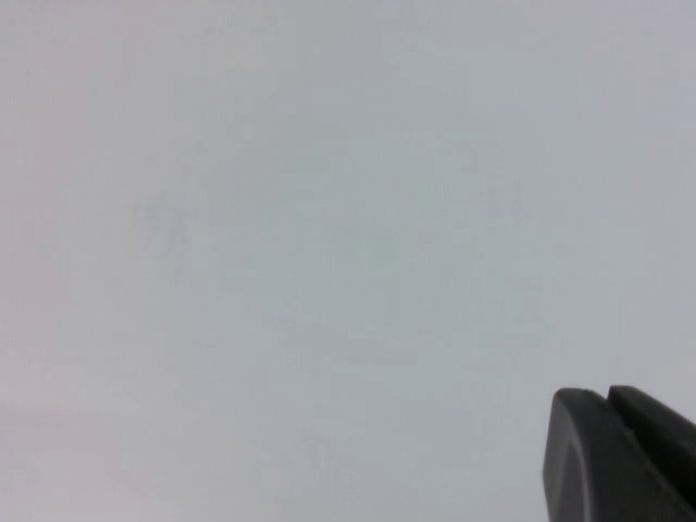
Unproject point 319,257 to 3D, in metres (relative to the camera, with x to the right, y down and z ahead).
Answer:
(-0.024, -0.011, 0.632)

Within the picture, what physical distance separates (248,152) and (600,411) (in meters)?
0.56

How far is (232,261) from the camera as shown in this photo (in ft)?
2.10

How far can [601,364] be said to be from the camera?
613 mm

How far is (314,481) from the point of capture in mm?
657

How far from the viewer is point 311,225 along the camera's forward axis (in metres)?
0.63

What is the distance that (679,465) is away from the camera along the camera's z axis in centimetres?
8.7

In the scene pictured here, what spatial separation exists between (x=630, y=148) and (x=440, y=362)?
259 millimetres

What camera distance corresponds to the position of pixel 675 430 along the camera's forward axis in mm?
94

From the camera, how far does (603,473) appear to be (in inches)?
3.24

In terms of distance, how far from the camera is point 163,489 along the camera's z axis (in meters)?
0.67

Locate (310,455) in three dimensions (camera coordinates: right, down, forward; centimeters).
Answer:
(-3.4, 18.6, 65.5)

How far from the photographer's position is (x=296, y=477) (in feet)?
2.16

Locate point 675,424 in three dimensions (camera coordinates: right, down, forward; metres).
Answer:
(0.048, 0.023, 0.095)

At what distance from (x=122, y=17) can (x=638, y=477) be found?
0.65m
